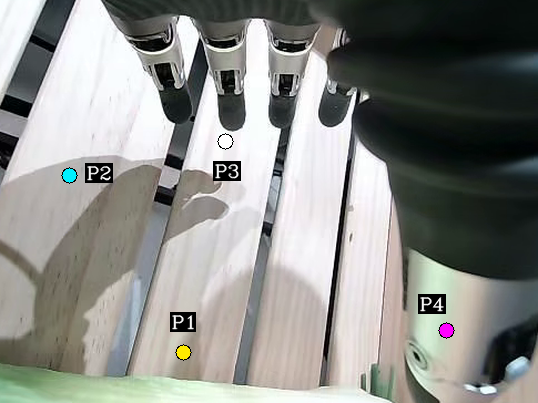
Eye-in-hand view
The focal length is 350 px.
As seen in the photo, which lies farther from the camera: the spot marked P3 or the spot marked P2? spot marked P3
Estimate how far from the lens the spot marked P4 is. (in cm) 8.6
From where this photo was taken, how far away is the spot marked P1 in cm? 20.7
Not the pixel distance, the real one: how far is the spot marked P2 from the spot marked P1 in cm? 12.0
